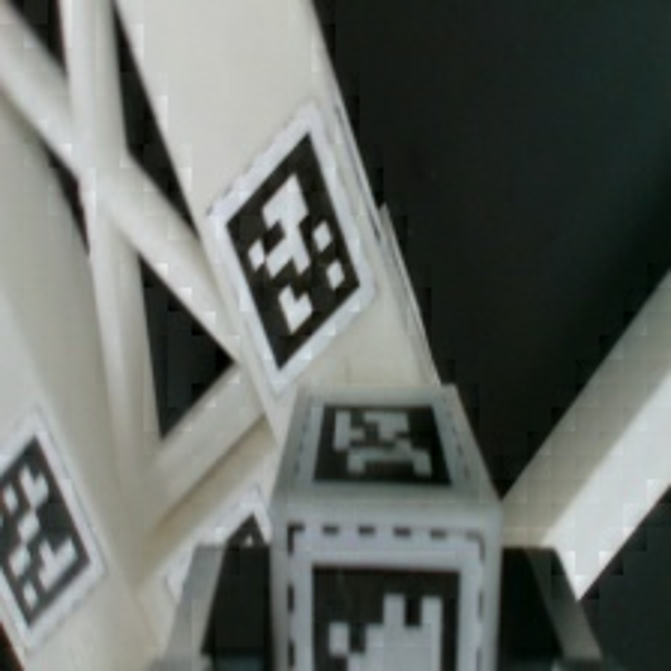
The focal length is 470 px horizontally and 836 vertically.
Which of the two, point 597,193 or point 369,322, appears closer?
point 369,322

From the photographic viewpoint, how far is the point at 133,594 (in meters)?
0.114

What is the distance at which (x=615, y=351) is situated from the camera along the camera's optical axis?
194 mm

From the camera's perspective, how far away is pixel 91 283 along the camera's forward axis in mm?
132

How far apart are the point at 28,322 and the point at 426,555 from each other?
9.6 centimetres

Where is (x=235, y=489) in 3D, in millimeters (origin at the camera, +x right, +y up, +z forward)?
(-24, -21, 109)

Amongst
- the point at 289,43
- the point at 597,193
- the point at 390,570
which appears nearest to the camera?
the point at 390,570

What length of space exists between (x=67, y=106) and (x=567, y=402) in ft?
0.618

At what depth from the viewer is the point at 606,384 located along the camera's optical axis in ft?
0.622

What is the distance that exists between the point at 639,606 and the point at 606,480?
76 mm

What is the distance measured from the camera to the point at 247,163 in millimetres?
97

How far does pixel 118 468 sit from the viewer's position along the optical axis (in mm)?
119

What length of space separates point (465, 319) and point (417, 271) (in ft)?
0.076

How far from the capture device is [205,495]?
114 millimetres

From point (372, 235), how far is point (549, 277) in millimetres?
123

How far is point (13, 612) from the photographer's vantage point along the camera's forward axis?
11.7 cm

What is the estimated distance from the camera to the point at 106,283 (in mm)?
113

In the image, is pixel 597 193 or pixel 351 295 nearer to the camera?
pixel 351 295

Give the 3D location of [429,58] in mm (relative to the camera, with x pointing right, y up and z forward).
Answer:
(34, 59, 182)

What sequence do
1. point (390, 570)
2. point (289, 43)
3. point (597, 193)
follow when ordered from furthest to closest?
point (597, 193) > point (289, 43) > point (390, 570)

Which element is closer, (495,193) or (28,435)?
(28,435)

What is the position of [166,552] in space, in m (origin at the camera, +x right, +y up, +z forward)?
(-0.041, -0.030, 0.113)

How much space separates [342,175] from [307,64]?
0.046ft
